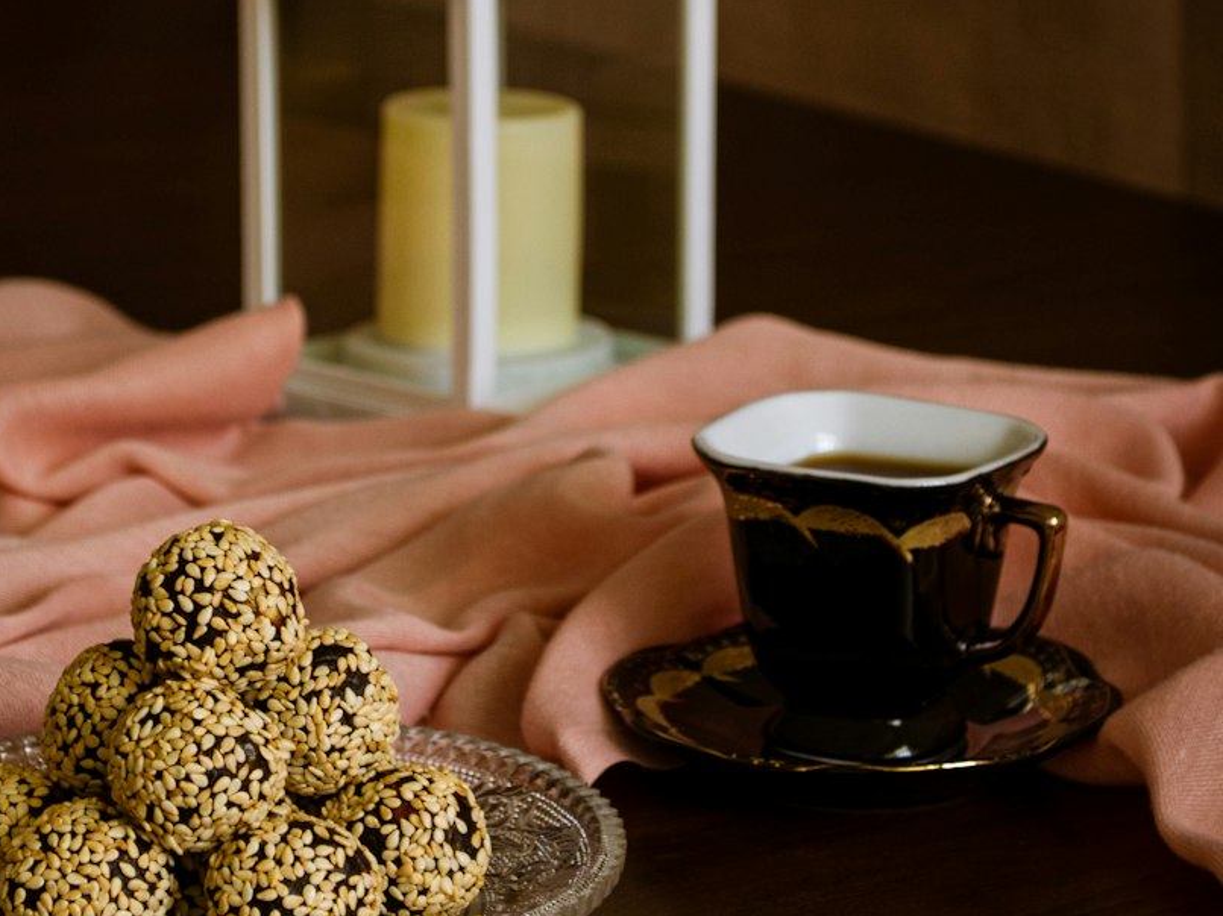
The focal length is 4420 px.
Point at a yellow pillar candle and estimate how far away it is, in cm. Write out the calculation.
Position in the image: (518, 211)
Edge pixels: (496, 349), (503, 91)
Size in pixels = √((503 − 496)² + (349 − 91)²) = 258 px
Actual size ≈ 8.1 cm
Distance = focal length × actual size / size in pixels = 4420 × 8.1 / 258 = 138.8 cm
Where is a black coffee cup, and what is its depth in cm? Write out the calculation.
Position in the image: (876, 560)
Edge pixels: (861, 393), (891, 760)
Size in pixels = √((891 − 861)² + (760 − 393)²) = 368 px
Actual size ≈ 8.6 cm
Distance = focal length × actual size / size in pixels = 4420 × 8.6 / 368 = 103.3 cm
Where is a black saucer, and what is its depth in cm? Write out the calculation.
Position in the image: (750, 707)
Edge pixels: (613, 707), (1099, 722)
Size in pixels = √((1099 − 613)² + (722 − 707)²) = 486 px
Actual size ≈ 11.5 cm
Distance = focal length × actual size / size in pixels = 4420 × 11.5 / 486 = 104.6 cm
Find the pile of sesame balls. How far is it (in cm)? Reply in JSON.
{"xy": [214, 786], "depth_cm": 90.9}
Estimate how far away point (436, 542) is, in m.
1.183
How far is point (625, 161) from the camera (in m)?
1.417
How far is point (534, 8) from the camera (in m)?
1.364
